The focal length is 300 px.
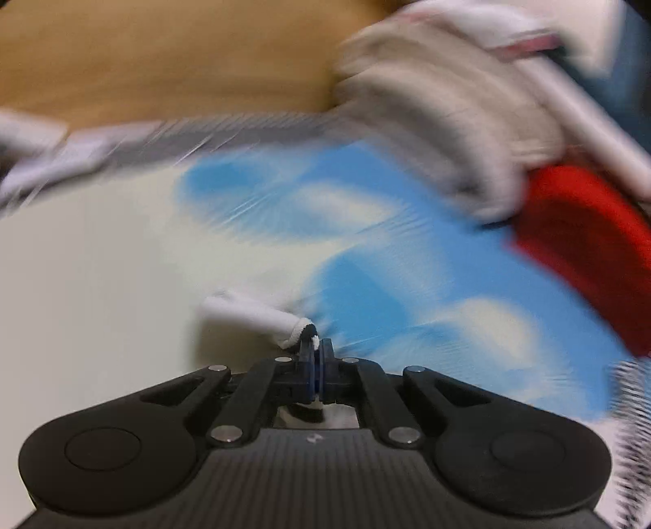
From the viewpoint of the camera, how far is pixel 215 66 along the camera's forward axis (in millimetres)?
510

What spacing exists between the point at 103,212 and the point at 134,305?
0.170 m

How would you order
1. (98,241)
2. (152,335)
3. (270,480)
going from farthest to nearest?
1. (98,241)
2. (152,335)
3. (270,480)

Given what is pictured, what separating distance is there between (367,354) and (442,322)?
0.122 meters

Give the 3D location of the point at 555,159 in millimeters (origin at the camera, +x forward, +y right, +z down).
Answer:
(522, 554, -276)

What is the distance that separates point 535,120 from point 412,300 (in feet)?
1.819

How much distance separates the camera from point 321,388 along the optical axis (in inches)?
4.12

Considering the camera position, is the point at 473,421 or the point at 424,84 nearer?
the point at 473,421

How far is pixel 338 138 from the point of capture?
0.751 metres

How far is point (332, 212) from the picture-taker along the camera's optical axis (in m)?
0.458

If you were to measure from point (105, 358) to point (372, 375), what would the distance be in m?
0.220

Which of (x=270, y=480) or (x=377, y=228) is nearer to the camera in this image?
(x=270, y=480)

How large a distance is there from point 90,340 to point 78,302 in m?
0.048

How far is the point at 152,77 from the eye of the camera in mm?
430

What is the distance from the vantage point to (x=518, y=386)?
0.297 meters

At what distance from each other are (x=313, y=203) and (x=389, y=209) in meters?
0.145

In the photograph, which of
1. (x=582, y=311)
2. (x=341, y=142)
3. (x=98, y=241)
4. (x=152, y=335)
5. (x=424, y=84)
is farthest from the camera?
(x=341, y=142)

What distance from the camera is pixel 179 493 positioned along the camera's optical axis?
4.0 cm

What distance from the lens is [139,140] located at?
0.461 m

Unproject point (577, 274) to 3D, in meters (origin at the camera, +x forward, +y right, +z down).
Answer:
(0.518, 0.591, -0.005)

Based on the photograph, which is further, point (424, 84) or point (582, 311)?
point (424, 84)

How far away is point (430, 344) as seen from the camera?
316 millimetres

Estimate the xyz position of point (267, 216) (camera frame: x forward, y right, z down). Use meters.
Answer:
(0.405, -0.072, -0.081)
